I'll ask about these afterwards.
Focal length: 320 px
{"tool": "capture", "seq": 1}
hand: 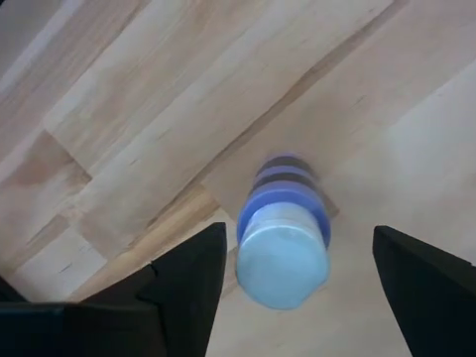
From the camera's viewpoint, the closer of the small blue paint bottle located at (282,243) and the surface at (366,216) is the small blue paint bottle located at (282,243).
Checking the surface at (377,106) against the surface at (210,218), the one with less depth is the surface at (377,106).
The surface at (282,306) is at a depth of 9.1cm.
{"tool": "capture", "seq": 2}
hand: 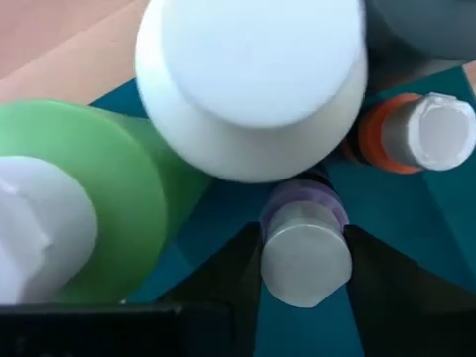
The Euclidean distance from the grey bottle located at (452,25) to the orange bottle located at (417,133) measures 4.6cm.
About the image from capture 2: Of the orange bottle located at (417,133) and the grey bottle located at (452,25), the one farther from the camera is the orange bottle.
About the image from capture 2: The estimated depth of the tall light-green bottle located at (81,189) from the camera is 6.0cm.
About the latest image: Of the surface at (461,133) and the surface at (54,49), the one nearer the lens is the surface at (461,133).
